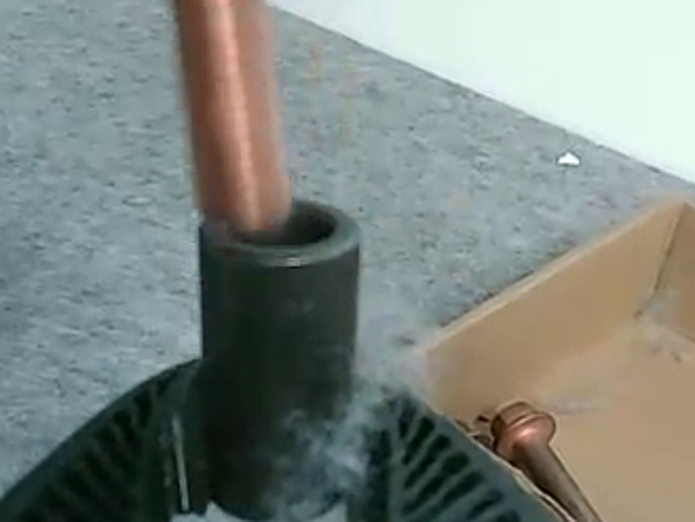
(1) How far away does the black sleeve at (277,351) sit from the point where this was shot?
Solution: 4.1 inches
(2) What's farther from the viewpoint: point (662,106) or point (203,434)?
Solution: Point (662,106)
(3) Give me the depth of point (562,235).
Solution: 16.2 inches
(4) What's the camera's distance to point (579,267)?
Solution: 12.1 inches
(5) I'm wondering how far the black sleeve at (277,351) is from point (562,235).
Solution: 12.7 inches
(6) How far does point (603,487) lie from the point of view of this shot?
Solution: 11.6 inches
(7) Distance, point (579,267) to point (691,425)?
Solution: 2.7 inches
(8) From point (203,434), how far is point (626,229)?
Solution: 9.3 inches
